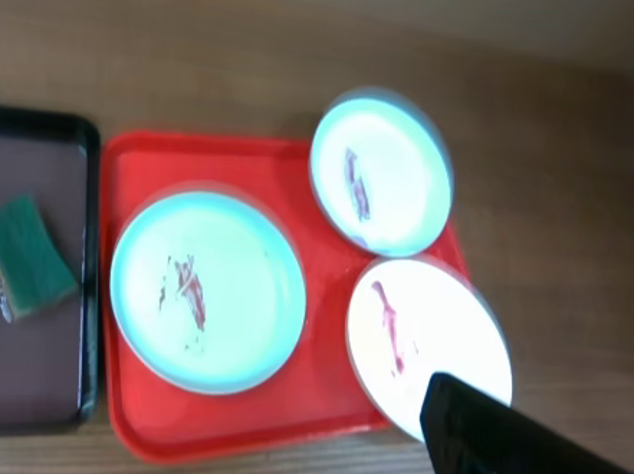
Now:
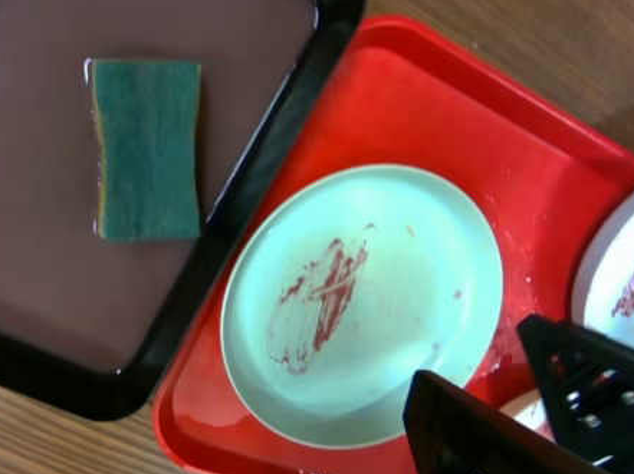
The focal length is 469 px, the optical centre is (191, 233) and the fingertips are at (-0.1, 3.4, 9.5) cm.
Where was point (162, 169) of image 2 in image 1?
[34, 255]
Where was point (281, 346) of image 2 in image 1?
[179, 340]
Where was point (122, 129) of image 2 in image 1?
[0, 243]
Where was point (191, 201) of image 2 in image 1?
[62, 267]
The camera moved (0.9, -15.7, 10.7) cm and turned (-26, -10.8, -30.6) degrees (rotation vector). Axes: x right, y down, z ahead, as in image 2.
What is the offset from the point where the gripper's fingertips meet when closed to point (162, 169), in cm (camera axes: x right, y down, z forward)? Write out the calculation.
Same point in image 1: (34, 255)
Lens distortion: small
With the camera's turn undone = (34, 255) rotated by (26, 10.8, 30.6) degrees = (183, -25)
Disparity in y = -25 - 169 = -194 px
Pixels from centre = -25 - 233 = -258 px
Depth = (focal length * move down - pixels from centre * move ahead) / disparity = (469 * (-15.7) - (-258) * 10.7) / (-194) = (-7363.3 - (-2760.6)) / (-194) = -4602.7 / (-194) = 23.7 cm
Right of the camera = (x - centre x) * depth / focal length = (162 - 191) * 23.7 / 469 = -1.5 cm
Down from the camera = (y - centre y) * depth / focal length = (169 - 233) * 23.7 / 469 = -3.2 cm
Offset = (right, down, depth) - fingertips = (-1.5, -3.2, 23.7) - (-0.1, 3.4, 9.5) = (-1.4, -6.6, 14.2) cm
Is that point where the fingertips would close? no
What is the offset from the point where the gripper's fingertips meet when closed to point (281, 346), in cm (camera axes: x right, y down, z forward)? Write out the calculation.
Same point in image 1: (179, 340)
Lens distortion: small
With the camera's turn undone = (179, 340) rotated by (26, 10.8, 30.6) degrees = (269, 136)
Disparity in y = 136 - 346 = -210 px
Pixels from centre = 136 - 233 = -97 px
Depth = (focal length * move down - pixels from centre * move ahead) / disparity = (469 * (-15.7) - (-97) * 10.7) / (-210) = (-7363.3 - (-1037.9)) / (-210) = -6325.4 / (-210) = 30.1 cm
Right of the camera = (x - centre x) * depth / focal length = (281 - 191) * 30.1 / 469 = 5.8 cm
Down from the camera = (y - centre y) * depth / focal length = (346 - 233) * 30.1 / 469 = 7.3 cm
Offset = (right, down, depth) - fingertips = (5.8, 7.3, 30.1) - (-0.1, 3.4, 9.5) = (5.9, 3.9, 20.6) cm
Is that point where the fingertips would close? no
